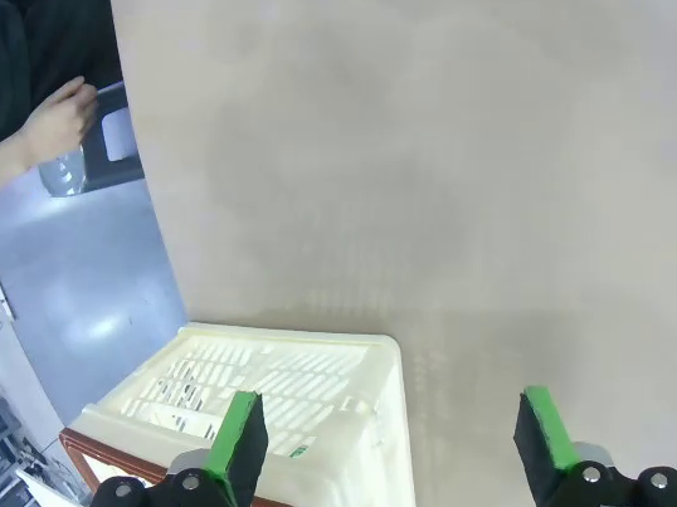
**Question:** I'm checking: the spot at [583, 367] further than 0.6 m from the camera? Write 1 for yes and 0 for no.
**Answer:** 0

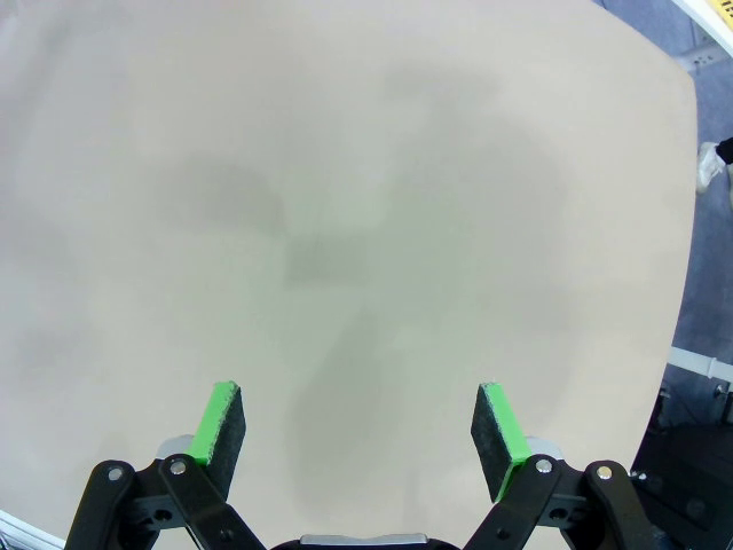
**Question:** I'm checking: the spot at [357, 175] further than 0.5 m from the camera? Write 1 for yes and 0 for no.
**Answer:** 0

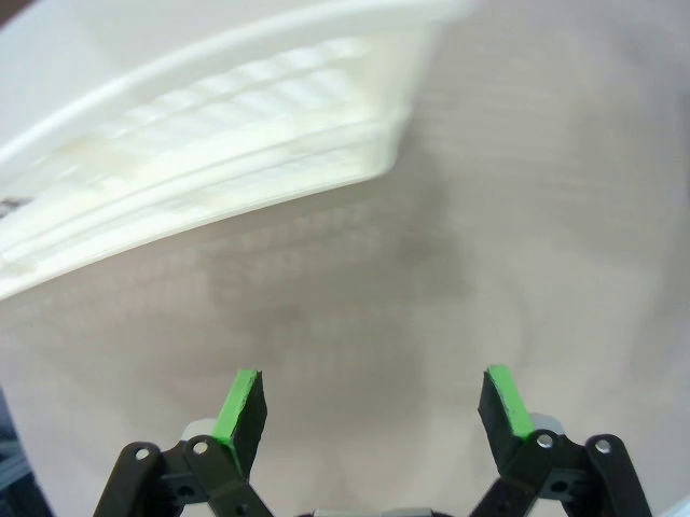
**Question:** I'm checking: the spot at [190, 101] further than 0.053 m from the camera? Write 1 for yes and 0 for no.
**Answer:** 1

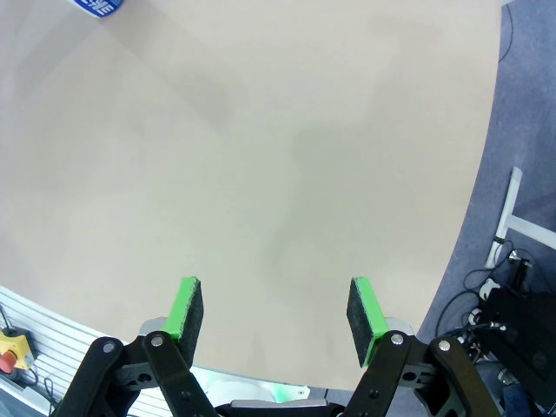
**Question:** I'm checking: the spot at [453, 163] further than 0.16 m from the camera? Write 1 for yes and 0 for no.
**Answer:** 1

